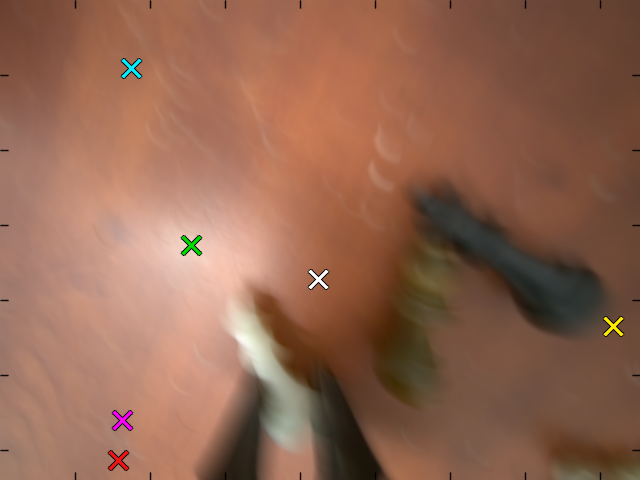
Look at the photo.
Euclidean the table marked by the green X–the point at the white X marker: 0.044 m
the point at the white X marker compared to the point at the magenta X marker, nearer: The point at the white X marker
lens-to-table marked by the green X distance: 0.088 m
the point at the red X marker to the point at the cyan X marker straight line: 0.151 m
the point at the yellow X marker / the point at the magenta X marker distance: 0.178 m
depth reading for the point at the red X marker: 0.115 m
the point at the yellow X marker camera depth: 0.087 m
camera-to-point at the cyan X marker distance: 0.075 m
